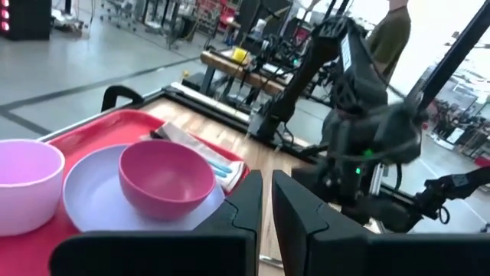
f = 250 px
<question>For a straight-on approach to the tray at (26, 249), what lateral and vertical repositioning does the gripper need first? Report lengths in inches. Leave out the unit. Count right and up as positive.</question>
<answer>(-10.9, -6.7)</answer>
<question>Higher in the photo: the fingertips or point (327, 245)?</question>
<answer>the fingertips</answer>
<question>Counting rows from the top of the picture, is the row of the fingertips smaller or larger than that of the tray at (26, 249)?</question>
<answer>smaller</answer>
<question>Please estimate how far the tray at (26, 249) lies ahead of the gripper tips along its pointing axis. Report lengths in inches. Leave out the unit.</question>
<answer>5.4</answer>
